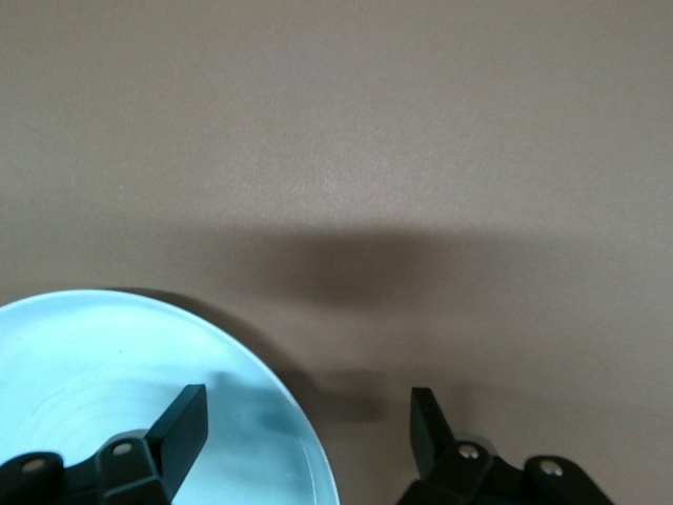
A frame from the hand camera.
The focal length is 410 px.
Please report the distance between the lens and pixel [20, 61]. I need it in inches. Just the number.
6.4
Please report the distance between the lens and pixel [272, 269]. I need it in inches. Just the number.
6.4
Please report the distance between the lens and pixel [522, 80]. I need it in inches. Just the number.
5.9
Please report the distance between the lens and pixel [514, 476]. I need it in inches. Just the number.
4.1
Please report the distance between the lens and pixel [452, 447]. I need it in inches. Just the number.
4.4
Please report the distance between the lens and pixel [276, 20]. I need it in inches. Just the number.
6.1
